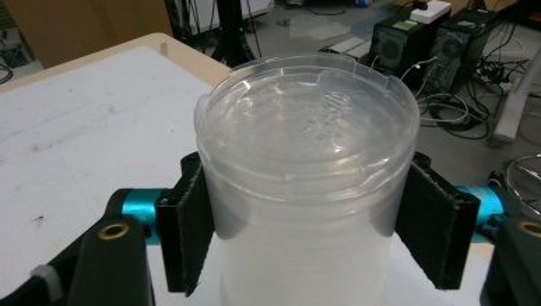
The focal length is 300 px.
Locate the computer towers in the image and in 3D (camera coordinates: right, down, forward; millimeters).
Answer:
(427, 42), at (703, -496, 1363)

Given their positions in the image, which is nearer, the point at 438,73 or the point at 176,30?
the point at 438,73

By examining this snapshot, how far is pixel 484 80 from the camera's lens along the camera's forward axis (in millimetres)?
1537

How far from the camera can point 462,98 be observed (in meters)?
1.478

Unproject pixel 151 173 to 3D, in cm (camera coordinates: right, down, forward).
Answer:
(-12.3, 2.2, 31.5)

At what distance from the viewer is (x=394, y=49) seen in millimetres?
1311

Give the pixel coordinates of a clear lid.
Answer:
[308, 126]

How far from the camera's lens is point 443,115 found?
141.8cm

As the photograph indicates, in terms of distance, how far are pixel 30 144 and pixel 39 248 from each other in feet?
0.548

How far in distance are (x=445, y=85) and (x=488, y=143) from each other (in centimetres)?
32.7

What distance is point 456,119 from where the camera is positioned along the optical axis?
135.9cm

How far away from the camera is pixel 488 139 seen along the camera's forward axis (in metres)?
1.251

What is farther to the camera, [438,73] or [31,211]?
[438,73]

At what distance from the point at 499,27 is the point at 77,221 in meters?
2.587

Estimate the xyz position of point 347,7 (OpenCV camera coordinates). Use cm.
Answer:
(63.7, -120.3, 251.8)

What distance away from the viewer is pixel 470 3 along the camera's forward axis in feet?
6.178

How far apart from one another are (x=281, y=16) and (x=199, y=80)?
7.365ft

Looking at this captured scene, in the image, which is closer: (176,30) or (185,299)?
(185,299)

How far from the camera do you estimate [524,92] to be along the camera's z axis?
1.362m

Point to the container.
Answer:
[309, 199]
